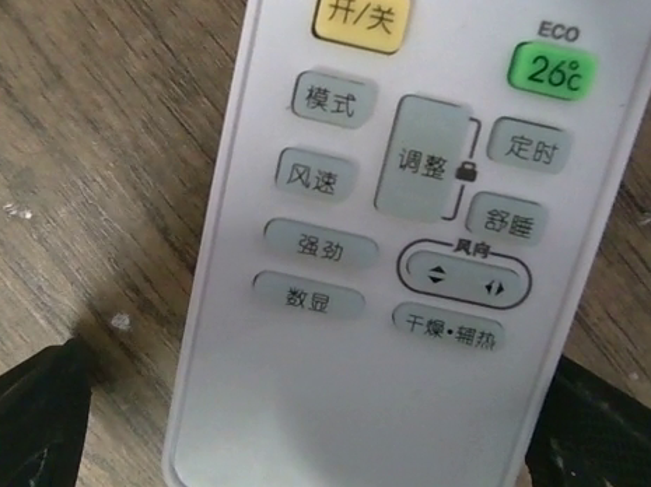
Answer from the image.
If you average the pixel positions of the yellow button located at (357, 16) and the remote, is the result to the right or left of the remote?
left
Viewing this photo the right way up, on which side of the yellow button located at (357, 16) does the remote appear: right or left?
right
